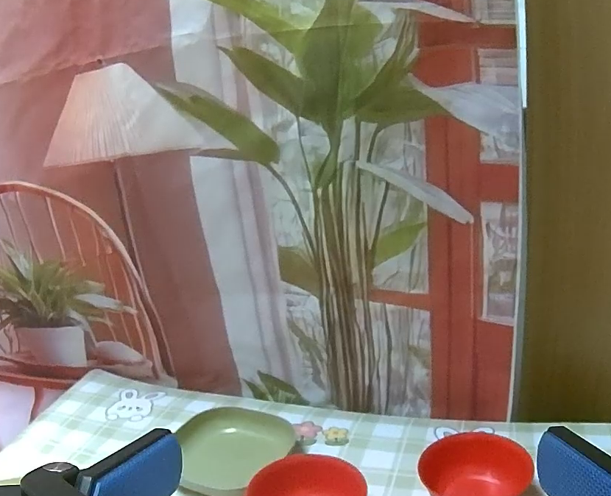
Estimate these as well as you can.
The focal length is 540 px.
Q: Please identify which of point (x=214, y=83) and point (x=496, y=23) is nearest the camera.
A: It's point (x=496, y=23).
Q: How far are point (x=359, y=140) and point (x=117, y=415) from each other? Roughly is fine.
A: Somewhere around 509 mm.
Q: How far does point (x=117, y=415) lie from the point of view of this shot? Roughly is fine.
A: Estimated at 748 mm.
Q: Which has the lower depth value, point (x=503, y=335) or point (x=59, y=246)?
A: Point (x=503, y=335), by the look of it.
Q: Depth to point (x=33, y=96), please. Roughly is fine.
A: That's 698 mm.
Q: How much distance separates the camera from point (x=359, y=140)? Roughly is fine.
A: Its depth is about 630 mm.
